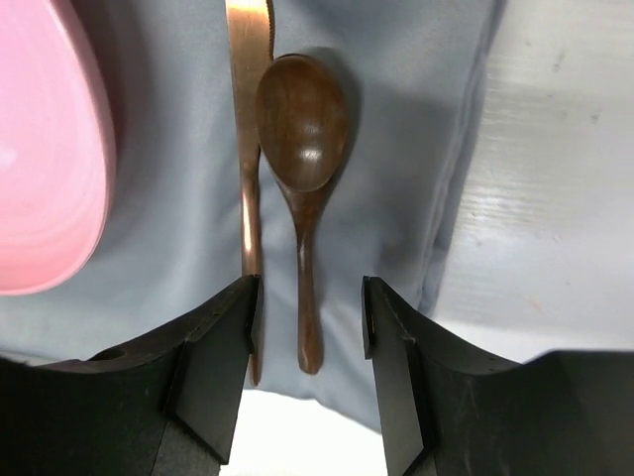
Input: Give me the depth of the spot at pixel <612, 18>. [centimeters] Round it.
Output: 11 centimeters.
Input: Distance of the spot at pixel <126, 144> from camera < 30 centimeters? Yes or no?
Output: Yes.
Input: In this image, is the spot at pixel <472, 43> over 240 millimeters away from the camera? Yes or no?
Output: No.
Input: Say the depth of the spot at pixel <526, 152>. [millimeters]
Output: 134 millimeters.
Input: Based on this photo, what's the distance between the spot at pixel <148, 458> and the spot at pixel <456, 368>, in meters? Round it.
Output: 0.06 meters.
